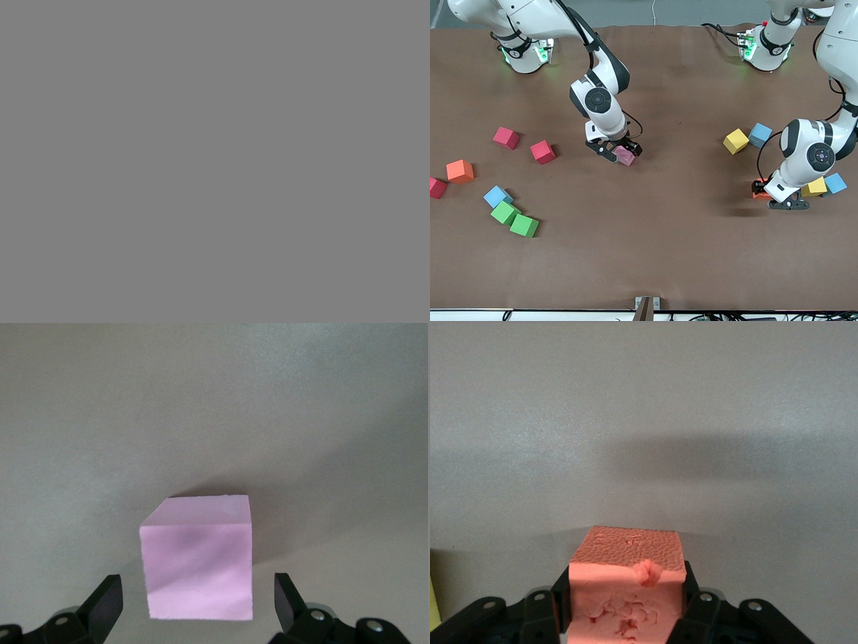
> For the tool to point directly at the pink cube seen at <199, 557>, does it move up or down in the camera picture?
Up, toward the pink cube seen at <199, 557>.
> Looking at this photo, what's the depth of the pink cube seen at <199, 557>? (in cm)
The camera is 13.6 cm from the pink cube seen at <199, 557>.
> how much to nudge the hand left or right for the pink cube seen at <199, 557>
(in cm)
It comes to 0.2 cm to the right.
